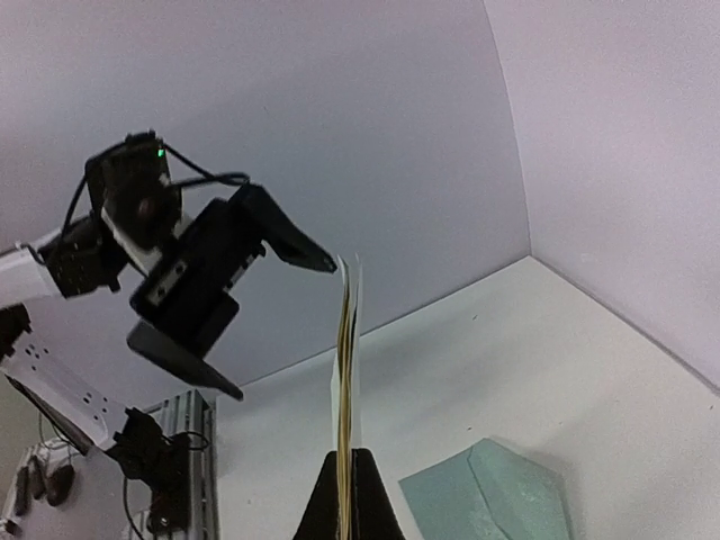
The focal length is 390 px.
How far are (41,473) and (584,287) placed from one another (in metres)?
1.217

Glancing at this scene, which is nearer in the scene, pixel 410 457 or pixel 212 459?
pixel 410 457

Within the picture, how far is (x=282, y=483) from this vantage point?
1.638 feet

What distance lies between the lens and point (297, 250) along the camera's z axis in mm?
254

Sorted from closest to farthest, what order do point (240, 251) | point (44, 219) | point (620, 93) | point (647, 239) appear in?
point (240, 251), point (620, 93), point (647, 239), point (44, 219)

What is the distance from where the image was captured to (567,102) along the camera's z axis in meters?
0.486

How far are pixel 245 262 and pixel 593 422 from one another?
18.33 inches

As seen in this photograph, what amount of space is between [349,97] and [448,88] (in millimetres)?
171

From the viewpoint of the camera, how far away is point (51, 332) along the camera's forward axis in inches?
22.23

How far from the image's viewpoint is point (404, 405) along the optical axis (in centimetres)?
56.0

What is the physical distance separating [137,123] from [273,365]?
48.7cm

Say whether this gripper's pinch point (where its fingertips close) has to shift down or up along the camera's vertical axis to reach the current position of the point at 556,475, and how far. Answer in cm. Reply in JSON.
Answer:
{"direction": "down", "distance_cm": 19.6}

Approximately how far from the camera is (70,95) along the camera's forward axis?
42.5cm

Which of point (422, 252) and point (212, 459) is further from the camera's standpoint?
point (422, 252)

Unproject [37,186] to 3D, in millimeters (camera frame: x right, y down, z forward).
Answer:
(-495, -133, 460)

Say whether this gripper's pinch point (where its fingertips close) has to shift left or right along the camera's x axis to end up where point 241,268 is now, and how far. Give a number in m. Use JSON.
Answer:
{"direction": "left", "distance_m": 0.086}

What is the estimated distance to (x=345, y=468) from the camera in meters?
0.083

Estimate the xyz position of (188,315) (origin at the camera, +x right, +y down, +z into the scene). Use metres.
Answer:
(-0.119, 0.033, 0.263)

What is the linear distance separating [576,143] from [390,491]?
22.42 inches

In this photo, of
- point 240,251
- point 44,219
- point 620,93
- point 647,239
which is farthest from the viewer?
point 44,219

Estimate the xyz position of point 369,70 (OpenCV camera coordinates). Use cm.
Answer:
(2.6, -30.7, 53.9)

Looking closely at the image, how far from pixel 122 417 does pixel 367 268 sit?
18.50 inches

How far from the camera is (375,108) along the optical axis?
22.31 inches

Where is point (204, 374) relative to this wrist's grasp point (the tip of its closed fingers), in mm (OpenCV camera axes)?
(-86, 8, 116)

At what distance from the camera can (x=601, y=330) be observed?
20.98 inches

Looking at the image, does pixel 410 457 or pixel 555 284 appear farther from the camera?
pixel 555 284

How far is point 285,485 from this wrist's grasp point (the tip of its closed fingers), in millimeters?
486
